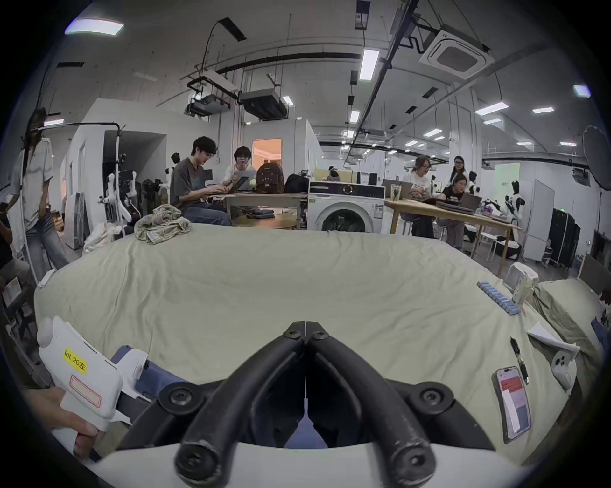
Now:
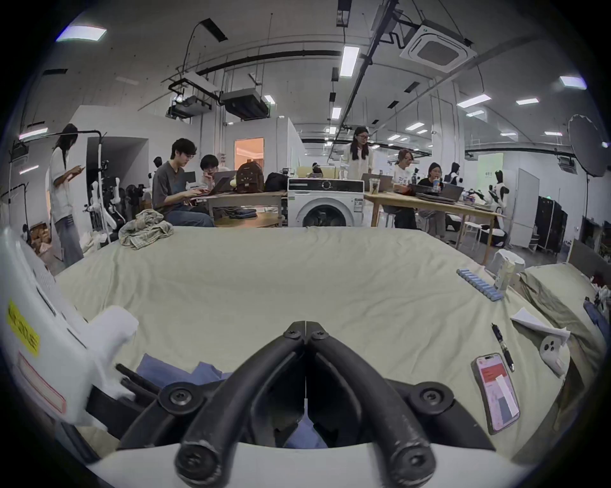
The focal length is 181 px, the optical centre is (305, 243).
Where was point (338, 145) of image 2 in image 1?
[355, 149]
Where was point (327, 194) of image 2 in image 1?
[348, 199]
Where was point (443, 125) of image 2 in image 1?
[460, 132]
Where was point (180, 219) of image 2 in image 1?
[198, 216]
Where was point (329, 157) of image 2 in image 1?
[346, 160]
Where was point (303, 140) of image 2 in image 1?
[320, 143]
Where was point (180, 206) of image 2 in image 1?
[198, 203]
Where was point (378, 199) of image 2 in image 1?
[399, 206]
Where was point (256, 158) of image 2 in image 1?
[274, 159]
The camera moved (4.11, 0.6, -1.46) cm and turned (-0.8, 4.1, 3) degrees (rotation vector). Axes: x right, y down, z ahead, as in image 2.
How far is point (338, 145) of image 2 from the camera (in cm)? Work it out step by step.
Match in image 1: (355, 149)
Lens distortion: too large to triangulate
Depth ≈ 693.9 cm
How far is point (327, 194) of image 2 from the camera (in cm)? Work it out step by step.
Match in image 1: (348, 199)
Lens distortion: small
With the camera's turn undone = (348, 199) rotated by (0.8, -4.1, -3) degrees = (332, 195)
Disparity in x = 332 − 327 = 5 px, too small to triangulate
Depth ≈ 131.8 cm
